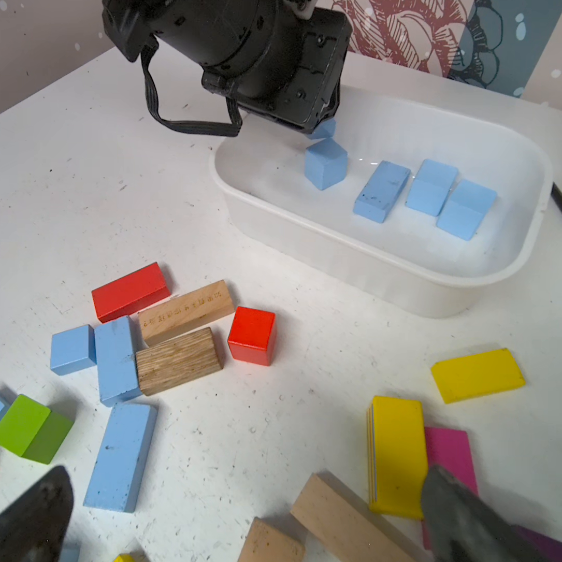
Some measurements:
With the blue block at pixel (116,478) and the blue cube at pixel (469,204) compared, the object at the smaller distance from the fingertips is the blue block.
For the white plastic tray at pixel (423,133) and the green block at pixel (30,433), the object farther from the fingertips of the gripper is the white plastic tray.
